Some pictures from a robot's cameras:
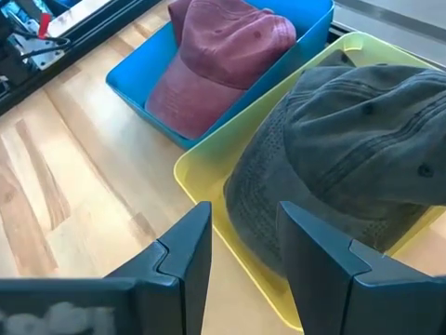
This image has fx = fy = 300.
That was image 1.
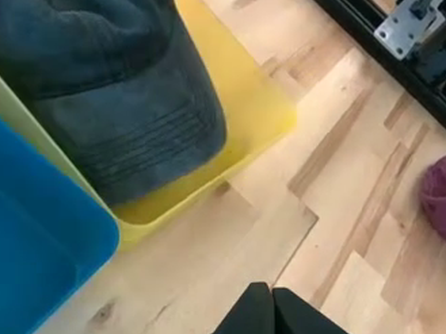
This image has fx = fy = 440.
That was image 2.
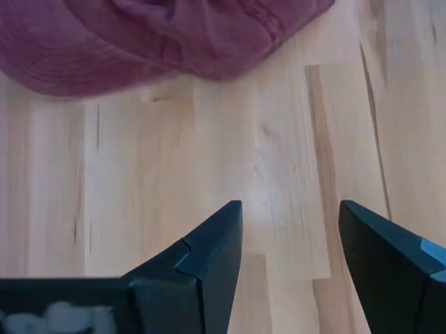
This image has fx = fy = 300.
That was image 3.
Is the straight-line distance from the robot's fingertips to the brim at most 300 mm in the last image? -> yes
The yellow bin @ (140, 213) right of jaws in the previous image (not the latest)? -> no
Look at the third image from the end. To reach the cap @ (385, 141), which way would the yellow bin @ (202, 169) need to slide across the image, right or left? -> right
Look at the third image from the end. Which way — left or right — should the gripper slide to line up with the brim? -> left
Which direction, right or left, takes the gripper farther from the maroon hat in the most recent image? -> right
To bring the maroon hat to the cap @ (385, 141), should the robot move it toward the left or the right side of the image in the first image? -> right
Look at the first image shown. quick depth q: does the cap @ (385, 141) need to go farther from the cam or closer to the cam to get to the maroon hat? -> farther
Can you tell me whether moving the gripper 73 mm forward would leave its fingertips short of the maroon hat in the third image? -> yes
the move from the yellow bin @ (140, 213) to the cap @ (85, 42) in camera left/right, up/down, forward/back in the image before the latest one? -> 23 mm to the left, 111 mm up, 60 mm back
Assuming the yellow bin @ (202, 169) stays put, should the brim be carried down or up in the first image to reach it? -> down
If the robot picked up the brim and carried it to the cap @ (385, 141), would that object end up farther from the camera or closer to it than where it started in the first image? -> closer
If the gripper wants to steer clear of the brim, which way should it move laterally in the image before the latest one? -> right
